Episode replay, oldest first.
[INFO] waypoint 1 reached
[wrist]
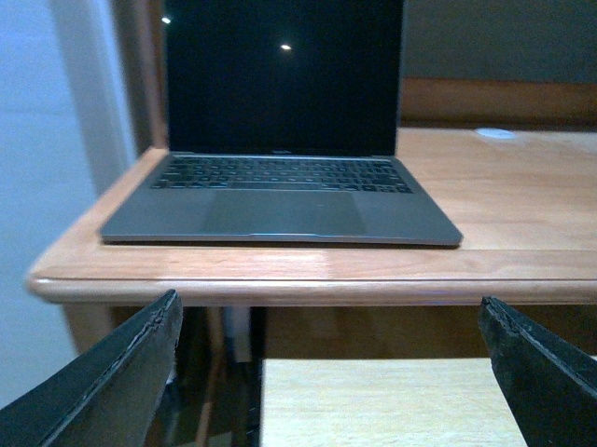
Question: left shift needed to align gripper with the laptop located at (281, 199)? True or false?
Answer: true

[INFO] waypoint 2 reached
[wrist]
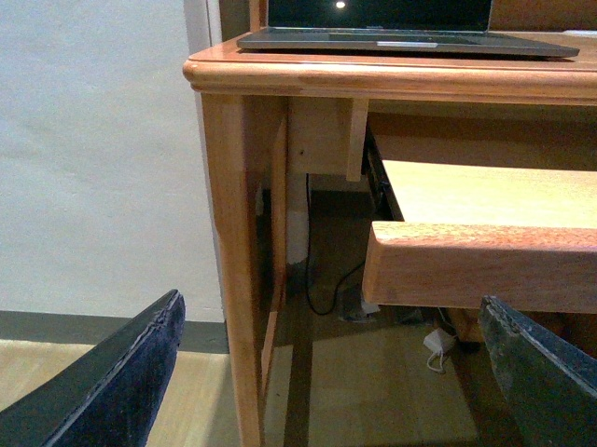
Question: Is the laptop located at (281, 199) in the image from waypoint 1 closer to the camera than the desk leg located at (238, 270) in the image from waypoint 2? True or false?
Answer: true

